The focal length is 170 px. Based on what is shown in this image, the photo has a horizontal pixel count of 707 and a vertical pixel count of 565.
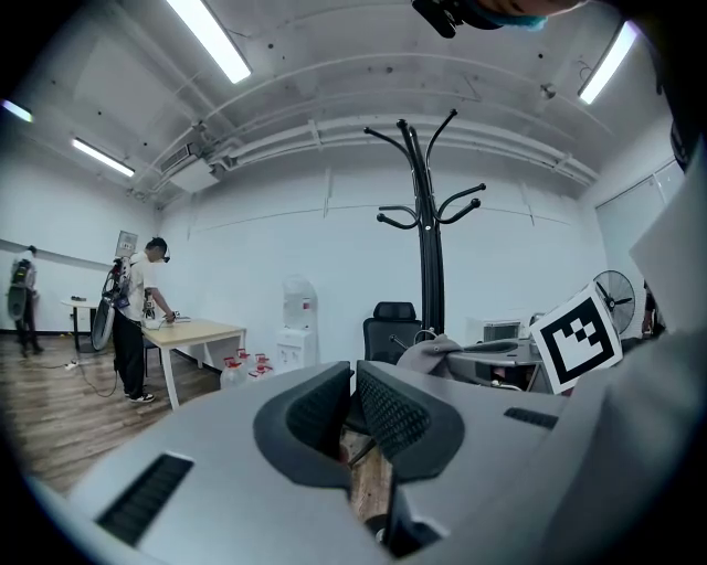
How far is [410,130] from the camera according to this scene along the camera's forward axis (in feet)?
1.500

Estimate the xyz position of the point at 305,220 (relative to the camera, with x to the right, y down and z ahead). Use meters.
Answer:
(-0.564, -0.709, 1.872)

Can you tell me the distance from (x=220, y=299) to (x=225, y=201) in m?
1.587

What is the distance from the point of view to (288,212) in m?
1.929

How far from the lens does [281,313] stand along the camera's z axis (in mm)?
1773

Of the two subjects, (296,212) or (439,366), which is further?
(296,212)

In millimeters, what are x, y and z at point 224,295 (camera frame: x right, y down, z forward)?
(-1753, 208, 1957)

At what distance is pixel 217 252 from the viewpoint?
2.077 meters

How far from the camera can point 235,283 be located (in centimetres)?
193.9

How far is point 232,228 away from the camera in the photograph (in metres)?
2.071

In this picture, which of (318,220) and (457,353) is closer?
(457,353)

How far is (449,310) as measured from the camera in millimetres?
1494

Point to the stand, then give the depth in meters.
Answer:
(420, 220), 0.412 meters

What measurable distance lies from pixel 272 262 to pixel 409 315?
160.8 cm

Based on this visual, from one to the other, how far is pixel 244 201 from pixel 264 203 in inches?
16.69

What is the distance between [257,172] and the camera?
2.140 m

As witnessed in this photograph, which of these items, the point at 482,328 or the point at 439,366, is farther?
the point at 482,328

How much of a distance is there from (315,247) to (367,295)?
769 mm
